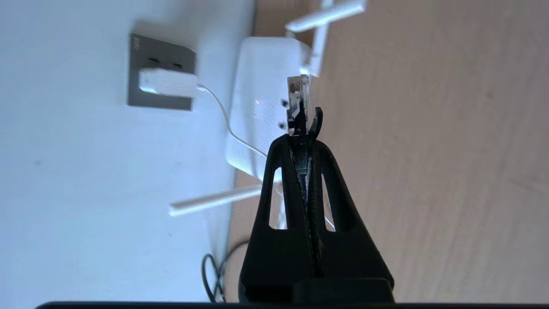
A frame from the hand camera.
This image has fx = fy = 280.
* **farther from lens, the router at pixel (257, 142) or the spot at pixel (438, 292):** router at pixel (257, 142)
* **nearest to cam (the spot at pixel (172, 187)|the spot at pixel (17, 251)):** spot at pixel (17, 251)
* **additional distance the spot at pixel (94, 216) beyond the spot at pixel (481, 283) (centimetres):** 9.3
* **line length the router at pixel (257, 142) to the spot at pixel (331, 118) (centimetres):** 11.1
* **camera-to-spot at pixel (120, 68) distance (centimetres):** 32.9
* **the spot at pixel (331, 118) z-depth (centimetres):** 35.4
